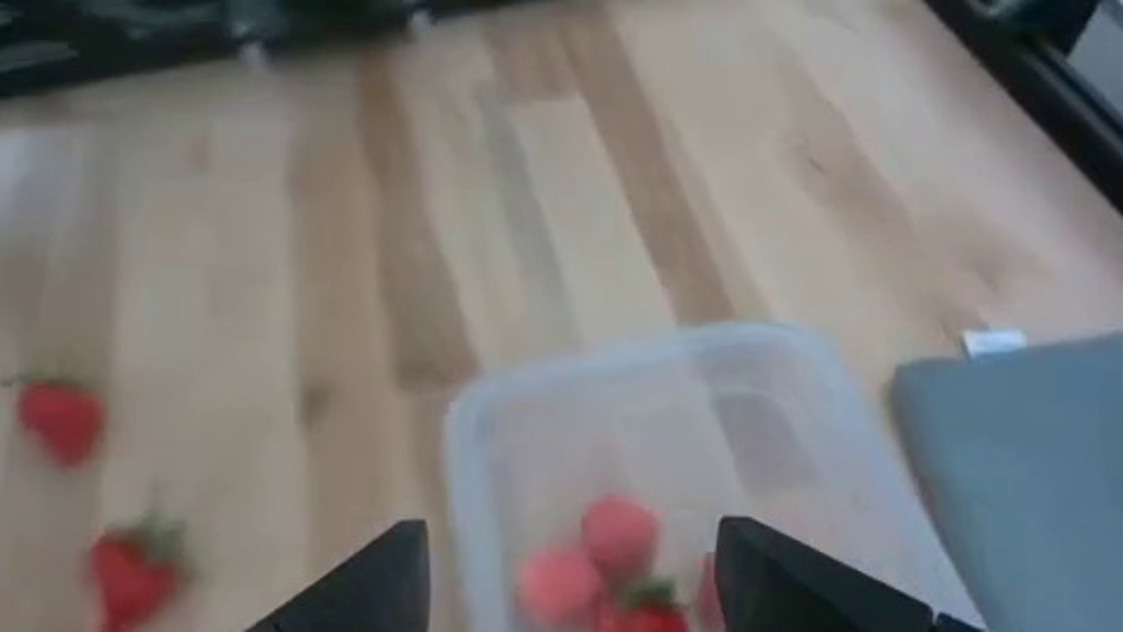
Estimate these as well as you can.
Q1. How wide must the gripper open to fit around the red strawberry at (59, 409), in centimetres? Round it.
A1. 4 centimetres.

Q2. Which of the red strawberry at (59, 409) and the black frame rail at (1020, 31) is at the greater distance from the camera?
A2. The black frame rail.

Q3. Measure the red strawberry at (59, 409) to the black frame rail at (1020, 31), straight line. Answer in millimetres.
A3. 531 millimetres.

